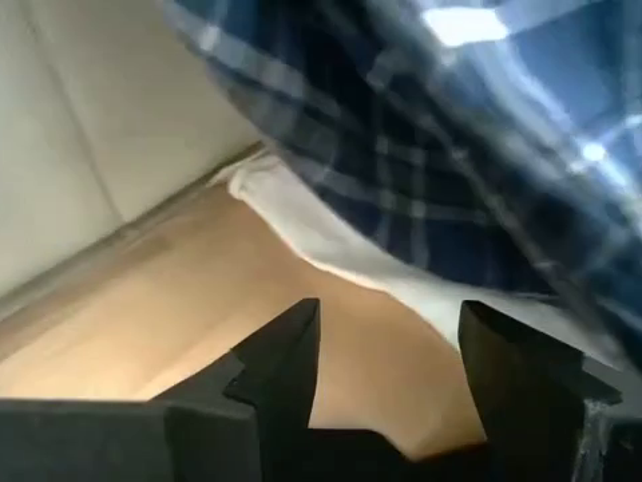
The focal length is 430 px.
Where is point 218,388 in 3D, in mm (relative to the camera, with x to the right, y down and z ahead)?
(-15, 22, 64)

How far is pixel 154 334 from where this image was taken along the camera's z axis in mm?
182

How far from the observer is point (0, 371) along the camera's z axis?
0.555 ft

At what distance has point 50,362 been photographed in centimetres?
17.3

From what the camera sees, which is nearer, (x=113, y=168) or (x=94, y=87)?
(x=94, y=87)

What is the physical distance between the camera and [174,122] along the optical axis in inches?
7.52

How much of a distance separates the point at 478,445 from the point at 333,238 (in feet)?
0.351

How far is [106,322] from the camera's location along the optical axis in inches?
7.25

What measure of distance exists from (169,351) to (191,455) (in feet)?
0.482

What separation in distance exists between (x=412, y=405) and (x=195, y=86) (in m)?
0.160

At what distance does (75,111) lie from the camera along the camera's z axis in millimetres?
154

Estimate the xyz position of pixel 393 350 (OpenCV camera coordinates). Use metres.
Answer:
(0.032, 0.047, 0.185)

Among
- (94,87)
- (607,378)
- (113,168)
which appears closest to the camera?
(607,378)

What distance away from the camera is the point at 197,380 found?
6.6 cm

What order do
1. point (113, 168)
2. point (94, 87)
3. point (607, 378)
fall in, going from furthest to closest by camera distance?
point (113, 168) → point (94, 87) → point (607, 378)

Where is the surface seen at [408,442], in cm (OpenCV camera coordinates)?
(3.4, 7.7, 16.3)

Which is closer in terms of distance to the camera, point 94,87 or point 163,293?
point 94,87

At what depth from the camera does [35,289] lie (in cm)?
19.1

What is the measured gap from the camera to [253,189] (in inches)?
8.75

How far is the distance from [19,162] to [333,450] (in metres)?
0.150

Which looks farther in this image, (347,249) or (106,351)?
(347,249)

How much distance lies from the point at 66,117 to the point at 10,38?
0.104 ft

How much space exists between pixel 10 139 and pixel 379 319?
15.3 cm
